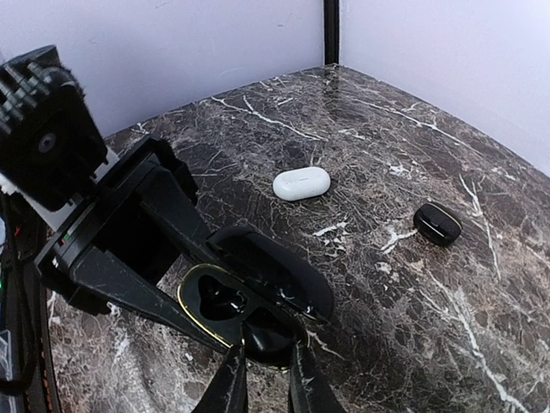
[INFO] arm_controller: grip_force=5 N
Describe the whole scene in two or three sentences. A black robotic gripper on the left holds an open black case with gold trim above a dark, marble-patterned table. A closed white case and a small closed black case rest on the table, with pale walls behind. The dark tips of another gripper show at the bottom edge.
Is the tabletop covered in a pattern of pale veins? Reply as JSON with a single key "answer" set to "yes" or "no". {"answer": "yes"}
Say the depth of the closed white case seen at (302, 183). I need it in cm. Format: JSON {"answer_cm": 32.7}
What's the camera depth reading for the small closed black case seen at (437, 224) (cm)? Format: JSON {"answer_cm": 26.5}
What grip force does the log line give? 5 N
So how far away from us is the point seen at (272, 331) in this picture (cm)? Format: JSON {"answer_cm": 9.5}
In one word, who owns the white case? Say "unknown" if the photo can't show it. Unknown
